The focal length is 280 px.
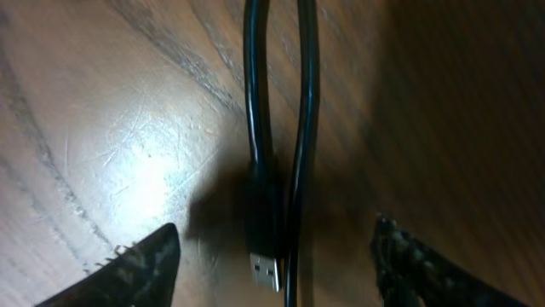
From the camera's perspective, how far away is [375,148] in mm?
98

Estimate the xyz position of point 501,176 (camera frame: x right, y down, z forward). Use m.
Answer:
(0.084, 0.009, 0.100)

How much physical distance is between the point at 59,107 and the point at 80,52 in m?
0.021

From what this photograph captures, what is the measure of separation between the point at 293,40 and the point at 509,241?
111mm

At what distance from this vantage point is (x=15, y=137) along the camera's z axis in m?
0.097

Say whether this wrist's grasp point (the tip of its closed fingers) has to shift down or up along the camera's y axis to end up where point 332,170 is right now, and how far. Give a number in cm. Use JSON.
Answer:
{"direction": "up", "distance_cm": 2.8}

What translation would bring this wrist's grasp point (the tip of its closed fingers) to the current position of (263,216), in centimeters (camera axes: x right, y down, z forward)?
(-0.2, -1.2, 0.3)

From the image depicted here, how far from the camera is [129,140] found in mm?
98

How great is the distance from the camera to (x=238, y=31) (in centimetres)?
9.0

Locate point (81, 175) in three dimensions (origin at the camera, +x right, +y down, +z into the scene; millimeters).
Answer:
(-69, 8, 100)

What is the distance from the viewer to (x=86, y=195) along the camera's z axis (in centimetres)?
10.2

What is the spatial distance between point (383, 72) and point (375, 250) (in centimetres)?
6.0

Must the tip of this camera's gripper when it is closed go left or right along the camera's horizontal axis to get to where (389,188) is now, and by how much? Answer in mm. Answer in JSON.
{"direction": "right", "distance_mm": 44}

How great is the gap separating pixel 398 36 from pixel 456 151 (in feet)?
0.149

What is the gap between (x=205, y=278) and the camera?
4.28 inches

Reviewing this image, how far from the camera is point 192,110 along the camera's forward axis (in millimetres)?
95

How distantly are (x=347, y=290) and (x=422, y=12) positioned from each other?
104 mm

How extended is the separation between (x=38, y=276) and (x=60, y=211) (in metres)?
0.030

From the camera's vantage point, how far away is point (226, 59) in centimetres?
9.2

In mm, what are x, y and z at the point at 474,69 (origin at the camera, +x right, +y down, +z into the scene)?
(69, -28, 92)

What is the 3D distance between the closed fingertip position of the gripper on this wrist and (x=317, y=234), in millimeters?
21

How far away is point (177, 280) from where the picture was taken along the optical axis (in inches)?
4.29
